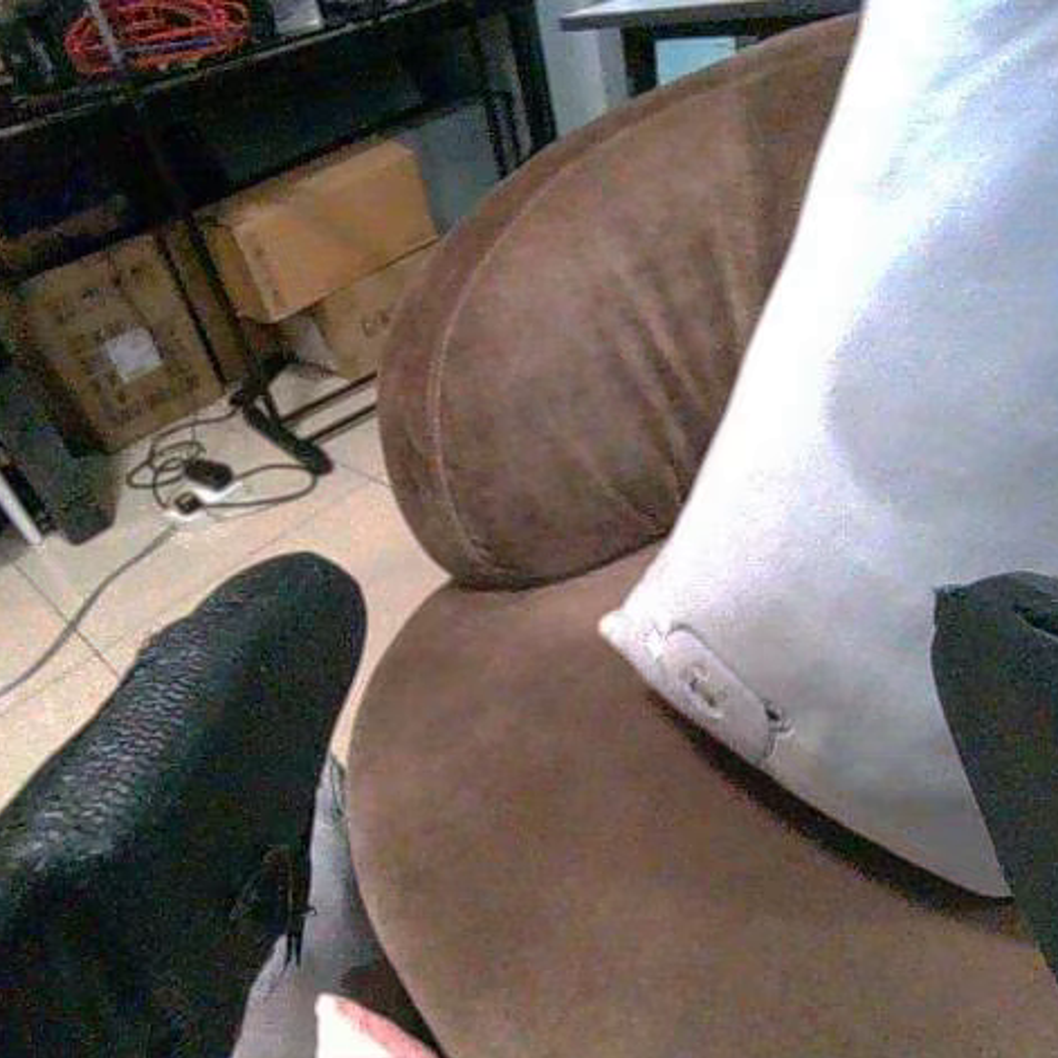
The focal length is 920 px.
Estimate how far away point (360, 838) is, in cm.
60.6
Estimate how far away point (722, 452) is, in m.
0.412
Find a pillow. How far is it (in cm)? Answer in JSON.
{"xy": [1011, 369], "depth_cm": 30.6}
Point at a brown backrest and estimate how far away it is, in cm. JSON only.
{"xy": [573, 331], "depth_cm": 69.6}
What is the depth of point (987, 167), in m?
0.297
